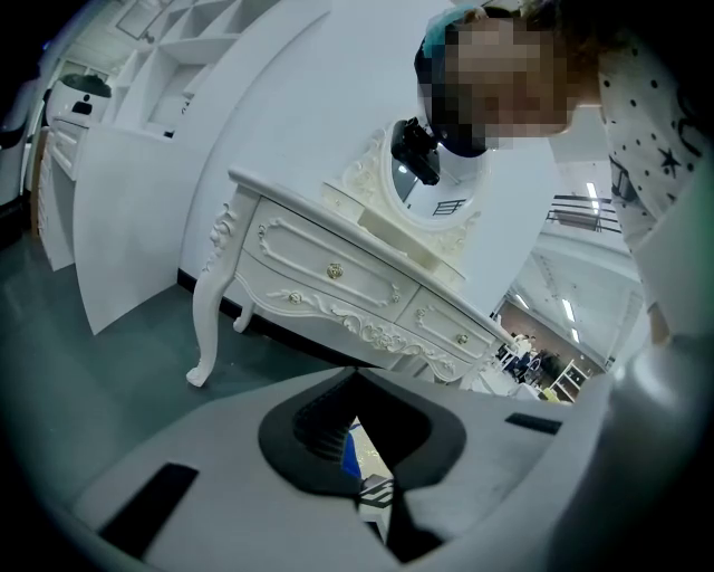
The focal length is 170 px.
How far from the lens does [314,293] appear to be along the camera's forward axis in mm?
349

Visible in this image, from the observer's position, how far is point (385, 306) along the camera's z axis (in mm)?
388

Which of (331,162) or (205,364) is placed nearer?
(205,364)

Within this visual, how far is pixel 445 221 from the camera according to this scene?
685 millimetres

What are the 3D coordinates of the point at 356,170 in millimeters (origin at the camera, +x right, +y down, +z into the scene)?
(9, -460, 591)

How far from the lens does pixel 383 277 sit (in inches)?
14.12

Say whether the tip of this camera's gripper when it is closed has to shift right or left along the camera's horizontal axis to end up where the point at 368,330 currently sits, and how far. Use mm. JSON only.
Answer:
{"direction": "right", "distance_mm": 28}

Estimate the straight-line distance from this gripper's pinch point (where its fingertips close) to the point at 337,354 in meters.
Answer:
0.948

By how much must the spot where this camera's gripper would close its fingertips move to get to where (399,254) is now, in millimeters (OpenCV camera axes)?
(84, -119, 220)

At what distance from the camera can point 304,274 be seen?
0.323m

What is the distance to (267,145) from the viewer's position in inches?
21.50

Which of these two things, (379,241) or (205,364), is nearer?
(379,241)

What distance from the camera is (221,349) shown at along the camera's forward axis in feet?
2.164

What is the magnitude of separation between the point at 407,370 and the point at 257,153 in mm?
1492

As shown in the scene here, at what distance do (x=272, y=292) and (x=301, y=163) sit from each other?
0.580 meters

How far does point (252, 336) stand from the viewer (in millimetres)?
832

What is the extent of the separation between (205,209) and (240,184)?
2.148 ft

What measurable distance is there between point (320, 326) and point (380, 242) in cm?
70.1

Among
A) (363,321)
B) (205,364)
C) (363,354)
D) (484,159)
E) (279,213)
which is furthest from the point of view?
(363,354)

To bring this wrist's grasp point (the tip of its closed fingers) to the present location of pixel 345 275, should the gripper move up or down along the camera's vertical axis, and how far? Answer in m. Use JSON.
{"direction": "up", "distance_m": 0.076}

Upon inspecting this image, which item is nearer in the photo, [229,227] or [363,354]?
[229,227]

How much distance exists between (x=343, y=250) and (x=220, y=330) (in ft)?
2.789

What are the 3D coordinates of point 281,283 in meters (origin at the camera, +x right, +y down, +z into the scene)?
(-0.148, -0.007, 0.328)

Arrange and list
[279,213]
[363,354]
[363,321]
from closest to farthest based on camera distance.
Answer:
[279,213] → [363,321] → [363,354]

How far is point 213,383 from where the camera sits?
51.3cm

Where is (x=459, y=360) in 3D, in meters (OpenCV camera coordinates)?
(0.325, 0.230, 0.450)

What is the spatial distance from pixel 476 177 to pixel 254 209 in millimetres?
954
